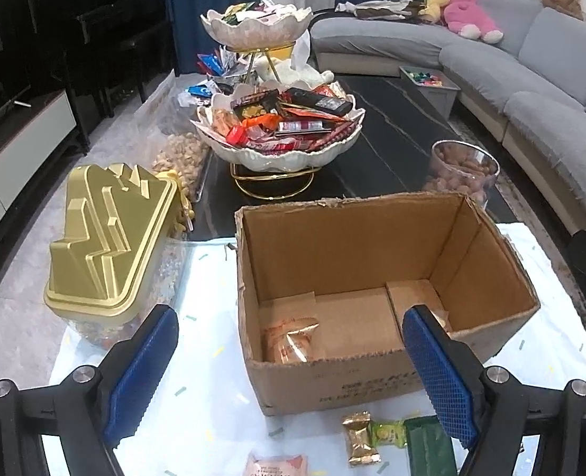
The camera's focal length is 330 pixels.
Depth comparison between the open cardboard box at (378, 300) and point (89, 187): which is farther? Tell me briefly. That's the open cardboard box at (378, 300).
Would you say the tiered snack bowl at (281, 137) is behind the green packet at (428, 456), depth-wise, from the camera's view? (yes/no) Yes
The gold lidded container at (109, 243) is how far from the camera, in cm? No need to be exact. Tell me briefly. Around 29 centimeters.
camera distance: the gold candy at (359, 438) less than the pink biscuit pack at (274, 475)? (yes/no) No
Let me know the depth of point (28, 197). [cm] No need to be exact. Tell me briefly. Somewhere near 105 centimeters.
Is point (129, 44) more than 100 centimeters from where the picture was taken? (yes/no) Yes
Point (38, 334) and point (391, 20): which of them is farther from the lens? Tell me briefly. Looks like point (391, 20).
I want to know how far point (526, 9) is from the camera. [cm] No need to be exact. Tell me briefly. Its depth is about 131 centimeters.
